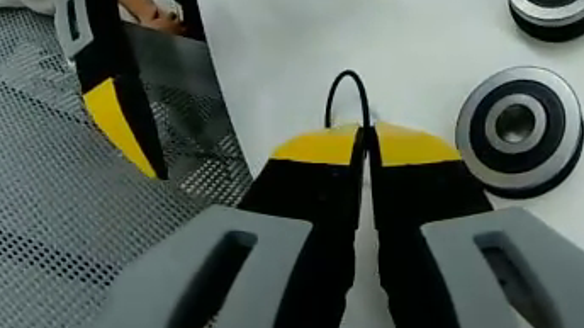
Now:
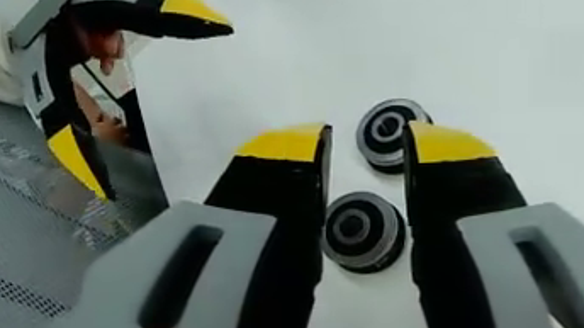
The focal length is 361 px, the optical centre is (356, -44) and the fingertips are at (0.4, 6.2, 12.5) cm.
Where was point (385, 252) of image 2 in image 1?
[568, 158]
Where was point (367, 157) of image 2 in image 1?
[521, 15]
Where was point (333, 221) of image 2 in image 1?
[482, 119]
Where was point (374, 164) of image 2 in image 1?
[532, 24]
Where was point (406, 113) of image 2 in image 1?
out of view
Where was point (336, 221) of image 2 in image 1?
[489, 118]
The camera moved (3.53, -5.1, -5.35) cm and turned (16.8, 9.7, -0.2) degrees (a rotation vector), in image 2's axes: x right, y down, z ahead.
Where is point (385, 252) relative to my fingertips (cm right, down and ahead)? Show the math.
In image 1: (568, 158)
Lens distortion: too large to triangulate
Depth by eye ≈ 12.1 cm
Right of the camera ≈ 1.3 cm
Down from the camera ≈ 13.3 cm
Offset = (right, down, depth) - fingertips = (1.3, 13.3, 12.1) - (0.4, 6.2, 12.5) = (0.9, 7.1, -0.4) cm
Between the fingers? no
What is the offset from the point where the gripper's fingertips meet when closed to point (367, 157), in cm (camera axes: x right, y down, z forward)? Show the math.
In image 1: (521, 15)
Lens distortion: too large to triangulate
Depth by eye ≈ 17.1 cm
Right of the camera ≈ 0.6 cm
Down from the camera ≈ 10.7 cm
Offset = (right, down, depth) - fingertips = (0.6, 10.7, 17.1) - (0.4, 6.2, 12.5) = (0.2, 4.5, 4.6) cm
Between the fingers? no
